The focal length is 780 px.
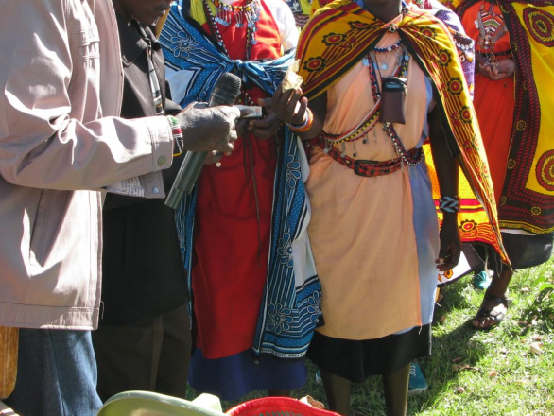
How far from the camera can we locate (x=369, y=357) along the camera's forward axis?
3.28 meters

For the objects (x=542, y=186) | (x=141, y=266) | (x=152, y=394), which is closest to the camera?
(x=152, y=394)

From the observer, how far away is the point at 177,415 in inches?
58.3

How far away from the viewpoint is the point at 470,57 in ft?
11.2

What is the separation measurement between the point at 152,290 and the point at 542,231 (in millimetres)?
2452

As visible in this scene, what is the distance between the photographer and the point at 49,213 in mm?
1936

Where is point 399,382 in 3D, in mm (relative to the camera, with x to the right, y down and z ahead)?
(504, 717, 3278)

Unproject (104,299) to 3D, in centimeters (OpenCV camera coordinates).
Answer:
(-58, 30, 263)

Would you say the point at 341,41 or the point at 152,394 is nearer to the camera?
the point at 152,394

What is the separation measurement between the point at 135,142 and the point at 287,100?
3.30 ft

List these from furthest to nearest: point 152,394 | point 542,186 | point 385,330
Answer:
point 542,186, point 385,330, point 152,394

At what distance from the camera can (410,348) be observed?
3254 millimetres

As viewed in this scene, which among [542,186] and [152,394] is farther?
[542,186]

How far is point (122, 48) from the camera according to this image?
2531mm

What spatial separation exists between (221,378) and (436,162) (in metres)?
1.29

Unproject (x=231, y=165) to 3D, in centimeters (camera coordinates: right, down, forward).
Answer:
(-18, -17, 315)

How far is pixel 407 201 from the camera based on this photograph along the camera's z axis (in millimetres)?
3086

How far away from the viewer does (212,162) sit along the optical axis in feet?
8.66

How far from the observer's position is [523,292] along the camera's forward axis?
4.77 meters

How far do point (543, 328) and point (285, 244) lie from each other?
195cm

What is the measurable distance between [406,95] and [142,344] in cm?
135

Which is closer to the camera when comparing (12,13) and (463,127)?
(12,13)

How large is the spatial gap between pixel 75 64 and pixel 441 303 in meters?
3.26
